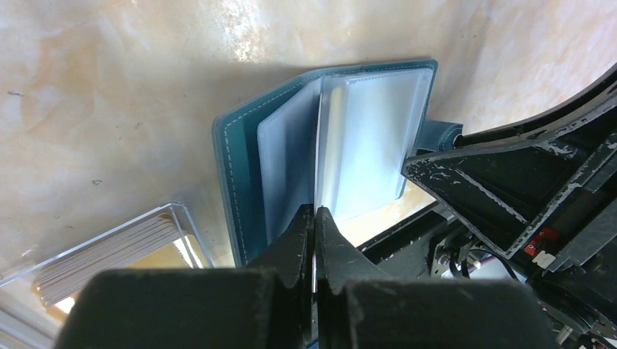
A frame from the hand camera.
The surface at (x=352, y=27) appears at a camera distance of 151 millimeters.
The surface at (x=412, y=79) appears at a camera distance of 178 millimeters.
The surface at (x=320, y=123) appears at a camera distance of 159 millimeters.
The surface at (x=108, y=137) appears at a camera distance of 119 millimeters.
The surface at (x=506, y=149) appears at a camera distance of 163 millimeters.
